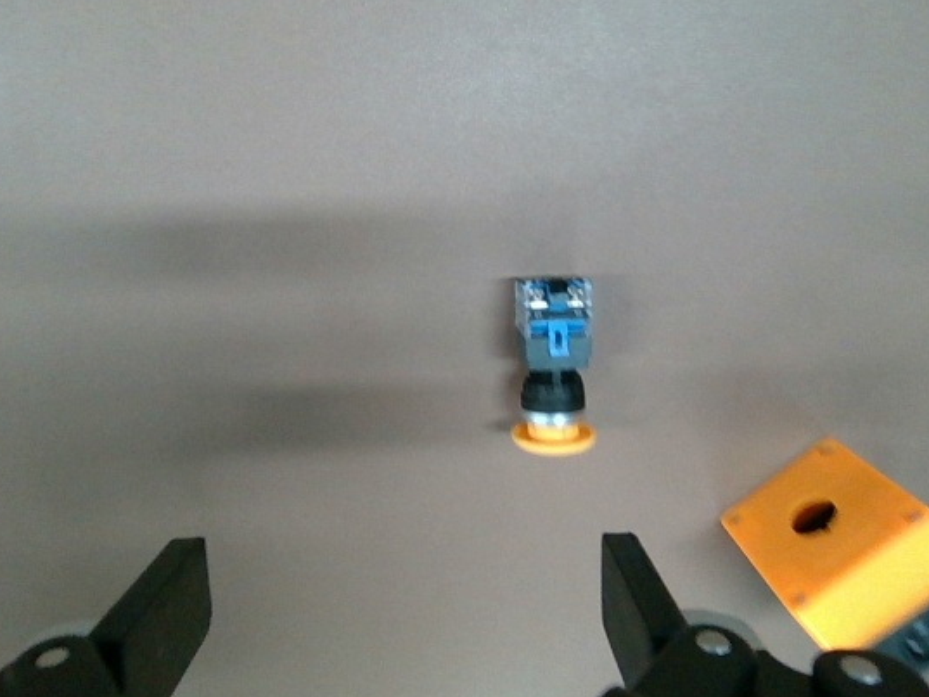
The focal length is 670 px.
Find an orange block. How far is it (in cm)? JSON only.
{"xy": [852, 543], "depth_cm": 28.0}
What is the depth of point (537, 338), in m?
0.288
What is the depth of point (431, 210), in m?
0.308
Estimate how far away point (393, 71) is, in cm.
29.4
